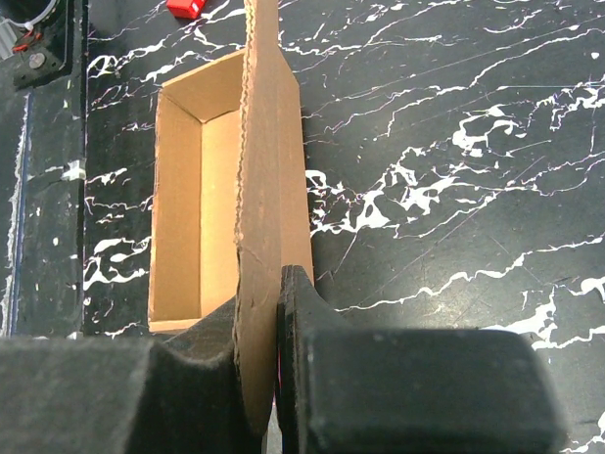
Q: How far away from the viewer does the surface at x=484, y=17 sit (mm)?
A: 292
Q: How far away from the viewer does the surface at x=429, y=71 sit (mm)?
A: 290
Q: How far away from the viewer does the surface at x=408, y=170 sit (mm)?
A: 270
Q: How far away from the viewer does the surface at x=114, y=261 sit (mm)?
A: 313
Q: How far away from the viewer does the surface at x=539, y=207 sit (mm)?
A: 241
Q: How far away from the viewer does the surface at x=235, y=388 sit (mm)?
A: 67
